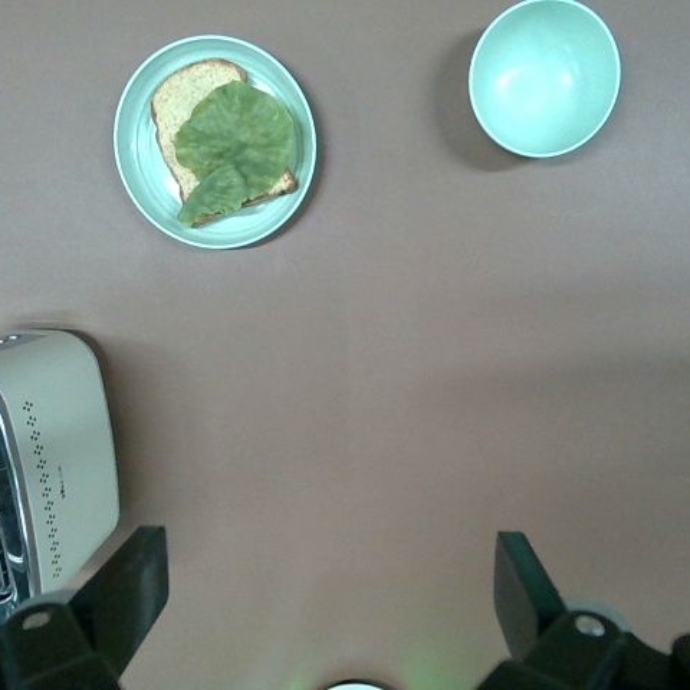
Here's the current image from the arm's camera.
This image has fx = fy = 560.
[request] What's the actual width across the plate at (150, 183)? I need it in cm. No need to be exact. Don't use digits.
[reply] twenty centimetres
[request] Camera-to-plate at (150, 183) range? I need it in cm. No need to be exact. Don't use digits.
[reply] fifty-seven centimetres
